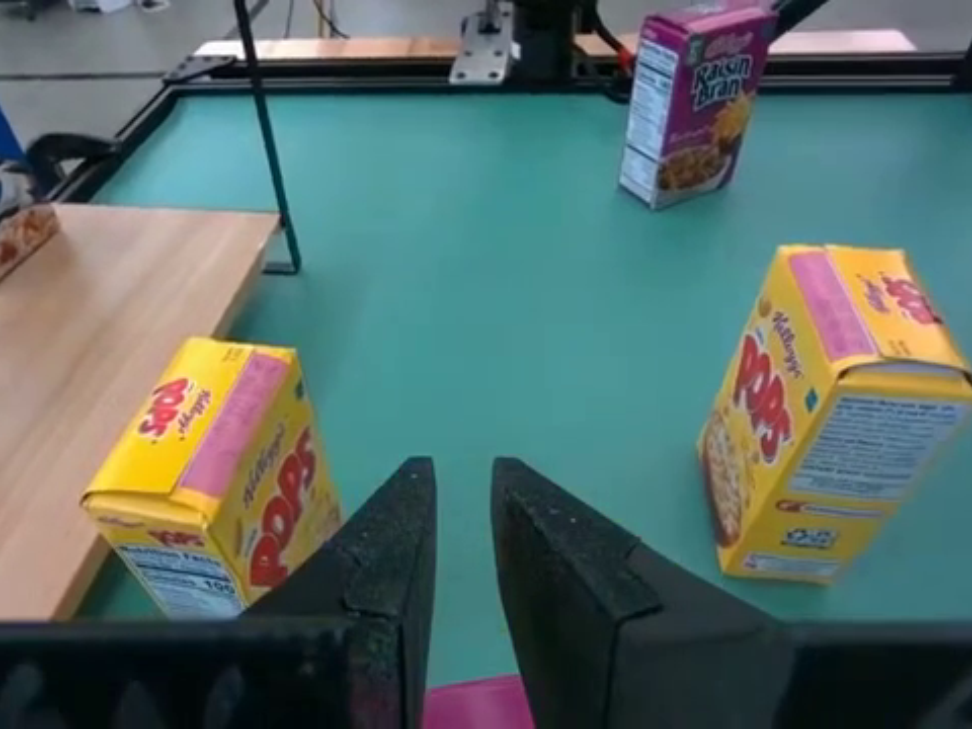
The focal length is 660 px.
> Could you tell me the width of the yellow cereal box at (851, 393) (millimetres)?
83 mm
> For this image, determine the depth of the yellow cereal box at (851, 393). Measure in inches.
7.7 in
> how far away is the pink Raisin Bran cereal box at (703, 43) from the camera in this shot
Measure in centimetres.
39.9 cm
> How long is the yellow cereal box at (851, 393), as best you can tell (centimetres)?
13.2 cm
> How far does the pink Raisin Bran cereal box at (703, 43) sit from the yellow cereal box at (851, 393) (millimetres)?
295 mm
